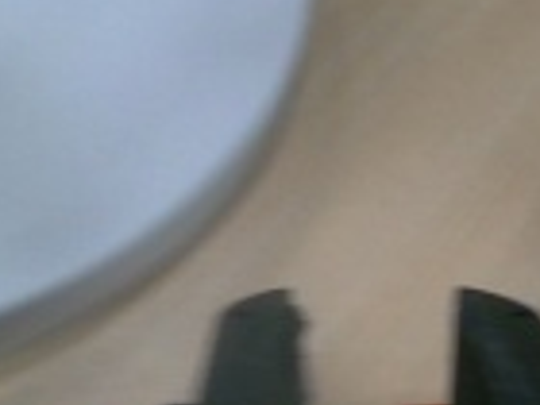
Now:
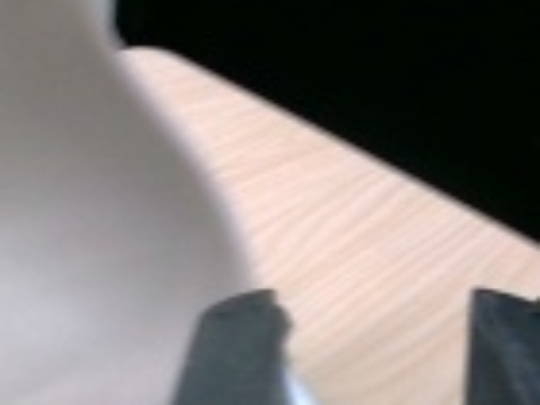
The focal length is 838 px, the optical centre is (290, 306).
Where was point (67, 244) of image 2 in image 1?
out of view
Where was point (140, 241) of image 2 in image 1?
out of view
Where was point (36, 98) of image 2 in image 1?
out of view
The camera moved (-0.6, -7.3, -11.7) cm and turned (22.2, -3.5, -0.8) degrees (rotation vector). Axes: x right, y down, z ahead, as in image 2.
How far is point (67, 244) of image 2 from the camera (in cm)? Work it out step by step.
Match in image 1: out of view, so can't triangulate
Depth by eye ~ 16.6 cm
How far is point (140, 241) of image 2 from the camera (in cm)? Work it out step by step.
Match in image 1: out of view, so can't triangulate
Depth by eye ~ 16.5 cm
